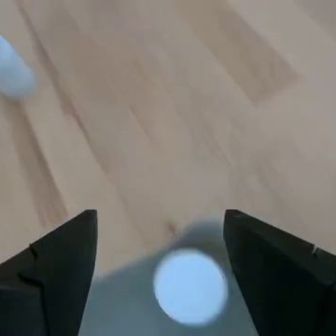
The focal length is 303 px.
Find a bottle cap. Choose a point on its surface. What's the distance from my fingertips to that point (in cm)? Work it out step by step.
Where the fingertips would meet: pixel (159, 220), depth ≈ 10.9 cm
Bottle cap: pixel (190, 284), depth ≈ 15.4 cm
Ahead = object depth − fingertip depth = 15.4 − 10.9 = 4.5 cm
Right of the fingertips ≈ 2.0 cm
Down from the fingertips ≈ 4.0 cm
Straight-line distance = √(ahead² + right² + down²) = √(4.5² + 2.0² + 4.0²) = 6.3 cm
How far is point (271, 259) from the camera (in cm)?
7.6
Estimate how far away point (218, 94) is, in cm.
26.5
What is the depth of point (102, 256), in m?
0.24
